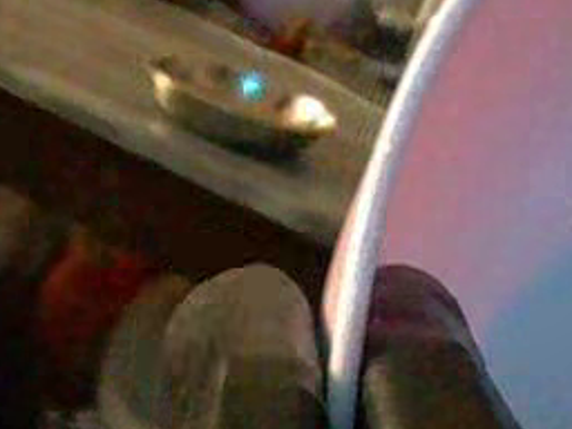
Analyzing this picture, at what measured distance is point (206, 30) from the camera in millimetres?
915

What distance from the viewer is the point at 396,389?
0.227 ft

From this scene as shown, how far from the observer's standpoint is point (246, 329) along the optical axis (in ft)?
0.241

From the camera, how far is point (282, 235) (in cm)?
53.0

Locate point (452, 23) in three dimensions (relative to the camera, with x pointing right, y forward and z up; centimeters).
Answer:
(1.4, 7.9, 1.6)

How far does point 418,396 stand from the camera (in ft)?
0.224

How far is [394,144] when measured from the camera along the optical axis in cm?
8.0

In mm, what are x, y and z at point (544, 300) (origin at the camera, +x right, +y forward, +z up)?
(35, 125, -12)

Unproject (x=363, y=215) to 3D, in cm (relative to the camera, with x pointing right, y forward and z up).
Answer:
(0.7, 7.9, 0.0)

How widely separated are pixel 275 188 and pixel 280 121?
81 mm

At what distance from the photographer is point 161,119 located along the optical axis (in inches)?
22.60

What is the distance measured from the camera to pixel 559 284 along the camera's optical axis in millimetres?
126

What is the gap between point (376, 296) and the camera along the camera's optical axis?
0.081m
